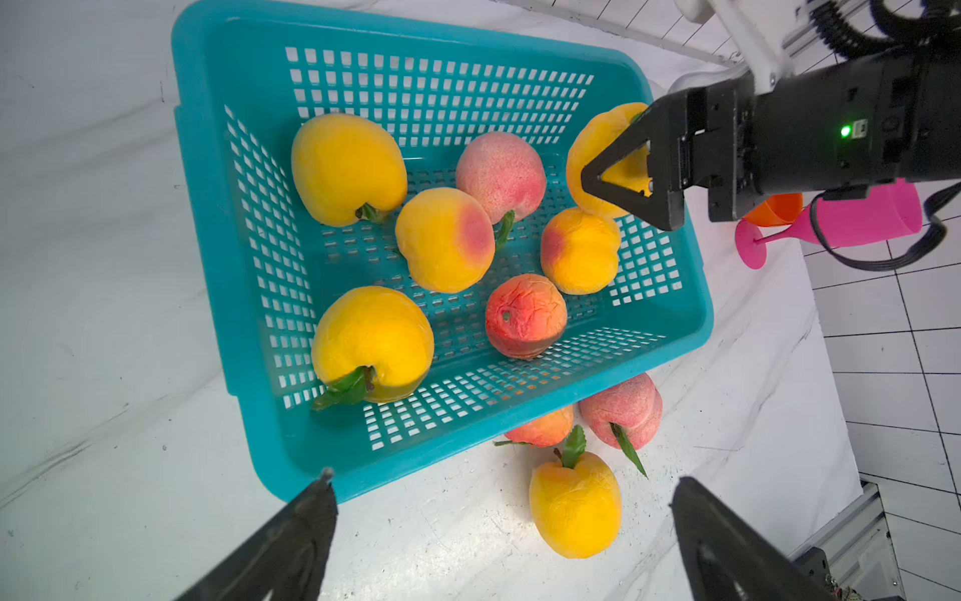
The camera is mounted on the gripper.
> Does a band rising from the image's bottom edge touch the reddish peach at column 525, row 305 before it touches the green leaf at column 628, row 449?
No
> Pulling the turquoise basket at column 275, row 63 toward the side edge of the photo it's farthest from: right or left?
Right
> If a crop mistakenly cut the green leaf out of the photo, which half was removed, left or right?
Right
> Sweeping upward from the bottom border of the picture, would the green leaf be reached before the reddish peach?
Yes
